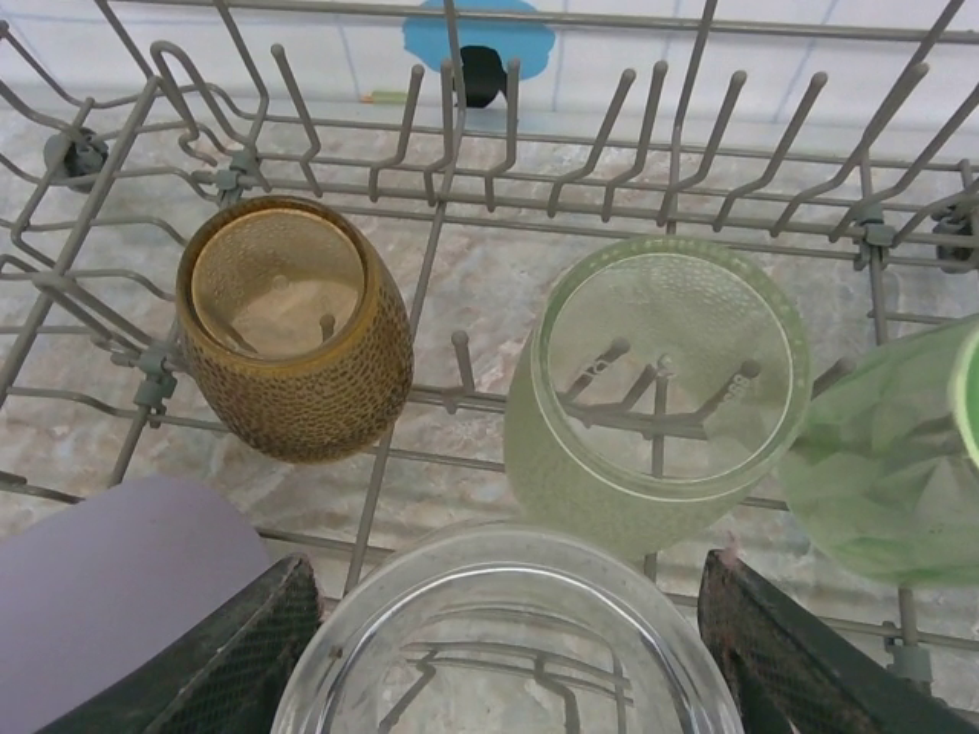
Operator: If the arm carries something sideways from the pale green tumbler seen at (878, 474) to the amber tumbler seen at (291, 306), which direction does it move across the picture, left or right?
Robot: left
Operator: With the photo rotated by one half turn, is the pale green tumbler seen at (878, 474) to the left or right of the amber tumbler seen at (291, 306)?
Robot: left
